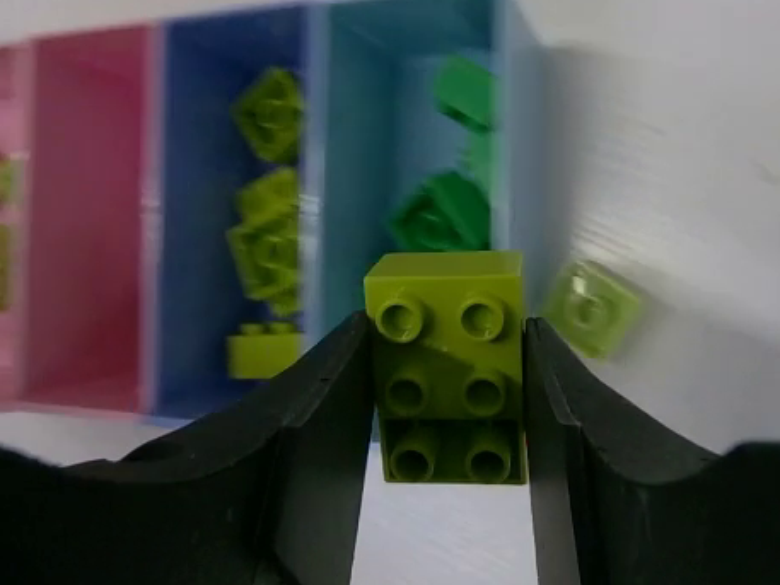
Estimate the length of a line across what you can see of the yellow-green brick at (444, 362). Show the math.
Real size ≈ 4.7 cm
Opposite edges: (444, 253), (446, 482)
Size in pixels = √((446 − 444)² + (482 − 253)²) = 229 px
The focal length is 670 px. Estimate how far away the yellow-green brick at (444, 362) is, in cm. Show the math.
Distance = focal length × real size ÷ size in pixels = 670 × 4.7 ÷ 229 = 13.8 cm
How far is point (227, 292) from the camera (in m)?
0.310
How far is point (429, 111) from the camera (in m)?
0.307
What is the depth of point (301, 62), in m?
0.323
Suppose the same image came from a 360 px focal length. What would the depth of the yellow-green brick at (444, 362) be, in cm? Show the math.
Distance = focal length × real size ÷ size in pixels = 360 × 4.7 ÷ 229 = 7.4 cm
